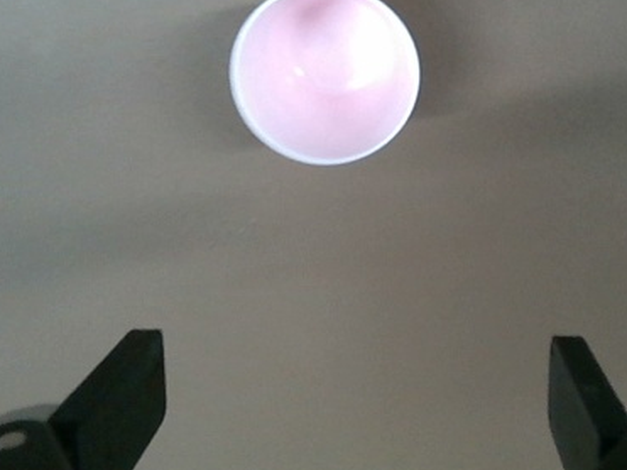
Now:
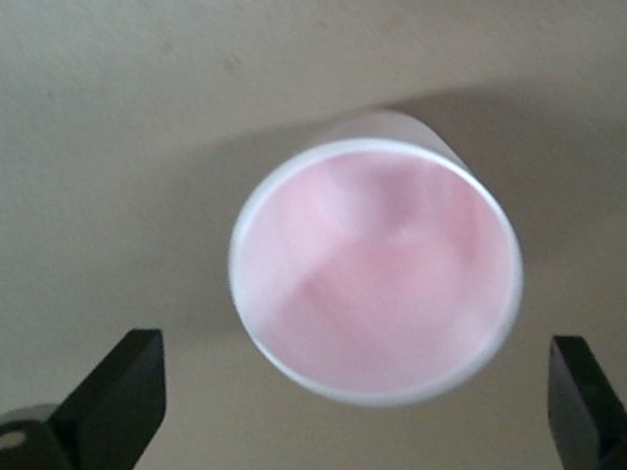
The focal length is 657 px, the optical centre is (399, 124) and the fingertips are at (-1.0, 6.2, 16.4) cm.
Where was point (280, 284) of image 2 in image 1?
[264, 96]
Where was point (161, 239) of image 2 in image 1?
[173, 86]
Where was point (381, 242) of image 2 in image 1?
[335, 88]
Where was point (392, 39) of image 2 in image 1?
out of view
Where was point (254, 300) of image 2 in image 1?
[245, 98]
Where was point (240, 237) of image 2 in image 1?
[237, 54]
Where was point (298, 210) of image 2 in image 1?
[276, 50]
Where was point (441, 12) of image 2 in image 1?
out of view
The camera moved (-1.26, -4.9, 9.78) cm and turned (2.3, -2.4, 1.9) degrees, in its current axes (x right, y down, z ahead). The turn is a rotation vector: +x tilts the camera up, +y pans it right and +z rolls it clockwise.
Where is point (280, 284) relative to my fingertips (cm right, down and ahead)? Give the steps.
Same point in image 1: (264, 96)
Lens distortion: small
With the camera's turn undone = (264, 96) rotated by (-2.3, 2.4, -1.9) degrees = (292, 127)
Shift in y = 127 - 284 = -157 px
Pixels from centre = 127 - 124 = 3 px
Depth = (focal length · move down - pixels from centre · move ahead) / shift = (657 · (-4.9) - 3 · 9.78) / (-157) = (-3219.3 - 29.34) / (-157) = -3248.64 / (-157) = 20.7 cm
Right of the camera = (x - centre x) · depth / focal length = (280 - 399) · 20.7 / 657 = -3.7 cm
Down from the camera = (y - centre y) · depth / focal length = (284 - 124) · 20.7 / 657 = 5.0 cm
Offset = (right, down, depth) - fingertips = (-3.7, 5.0, 20.7) - (-1.0, 6.2, 16.4) = (-2.7, -1.2, 4.3) cm
Between the fingers? no
